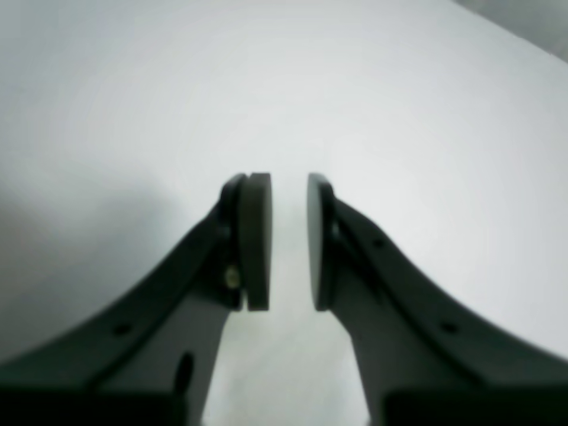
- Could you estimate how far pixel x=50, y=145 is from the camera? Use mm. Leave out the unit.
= 240
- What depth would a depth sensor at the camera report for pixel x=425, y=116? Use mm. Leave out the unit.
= 334
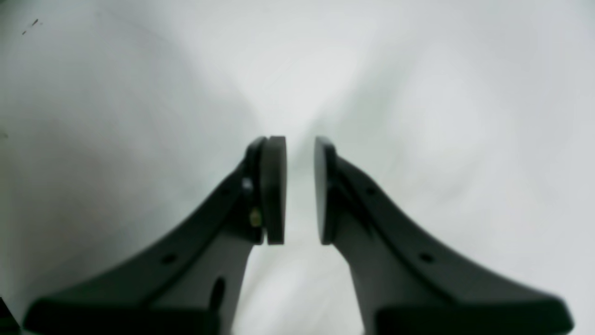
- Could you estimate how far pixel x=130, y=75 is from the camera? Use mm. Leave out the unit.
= 247
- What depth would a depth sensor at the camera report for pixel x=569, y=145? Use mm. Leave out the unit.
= 251
